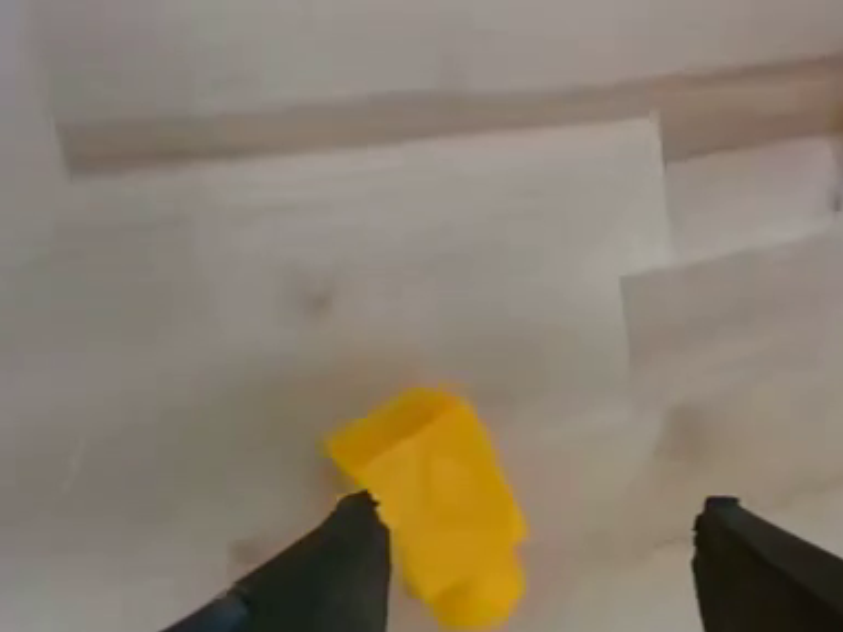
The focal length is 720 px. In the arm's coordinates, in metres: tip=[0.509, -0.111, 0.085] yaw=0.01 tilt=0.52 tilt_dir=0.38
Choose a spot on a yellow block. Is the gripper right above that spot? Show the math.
Yellow block: pixel (412, 452)
Going straight down, the gripper lands at: (412, 454)
Offset right in the image ~ 0.000 m
Offset up in the image ~ 0.001 m
Image right, in the arm's axes = (cos(yaw), sin(yaw)) = (cos(0.01), sin(0.01)) = (1.000, 0.010)
Image up, in the arm's axes = (-sin(yaw), cos(yaw)) = (-0.010, 1.000)
Move = offset right * image right + offset up * image up = 0.000 * (1.000, 0.010) + 0.001 * (-0.010, 1.000) = (0.000, 0.001) m
Goal = tip + move = (0.509, -0.111) + (0.000, 0.001) = (0.509, -0.110) m
Length of the move = sqrt(0.000**2 + 0.001**2) = 0.001 m
Lined up (within 0.02 m)? 0.001 < 0.02, so yes
